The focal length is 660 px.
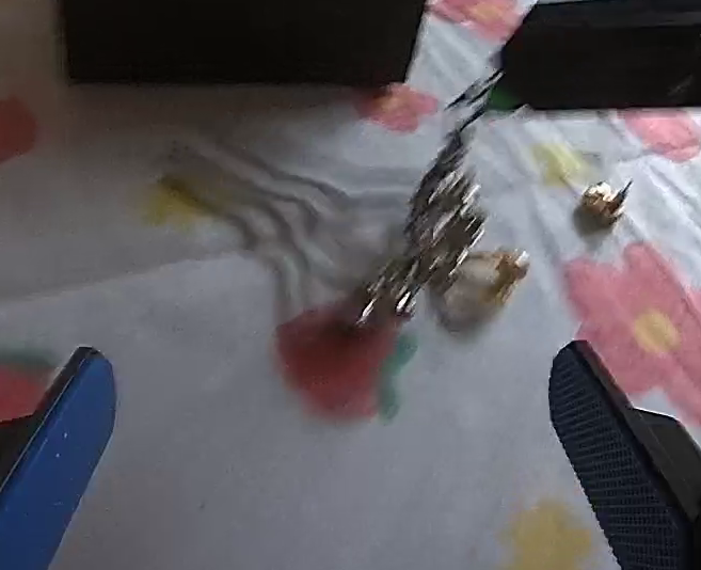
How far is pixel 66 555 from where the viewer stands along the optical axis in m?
0.122

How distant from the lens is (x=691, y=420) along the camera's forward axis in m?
0.171

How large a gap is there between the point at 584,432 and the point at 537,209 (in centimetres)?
12.2

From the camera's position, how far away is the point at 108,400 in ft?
0.374

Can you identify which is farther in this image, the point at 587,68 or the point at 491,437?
the point at 491,437

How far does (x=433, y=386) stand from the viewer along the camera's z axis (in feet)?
0.542

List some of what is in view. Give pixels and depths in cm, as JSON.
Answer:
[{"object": "bed", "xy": [16, 223], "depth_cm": 17.0}]

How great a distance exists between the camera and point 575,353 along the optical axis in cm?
10.9

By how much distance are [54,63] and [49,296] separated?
10.4 cm

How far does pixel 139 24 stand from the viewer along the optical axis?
193mm

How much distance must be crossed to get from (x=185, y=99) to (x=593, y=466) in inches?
6.95

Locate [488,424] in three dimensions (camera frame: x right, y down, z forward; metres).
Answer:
(0.034, 0.036, 0.161)

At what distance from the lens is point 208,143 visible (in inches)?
8.01

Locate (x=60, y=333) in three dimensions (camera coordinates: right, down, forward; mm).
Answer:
(-72, 14, 154)

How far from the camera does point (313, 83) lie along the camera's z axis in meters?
0.231

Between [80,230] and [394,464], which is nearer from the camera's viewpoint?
[394,464]

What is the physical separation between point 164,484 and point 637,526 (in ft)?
0.321

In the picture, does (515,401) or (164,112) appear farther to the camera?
(164,112)
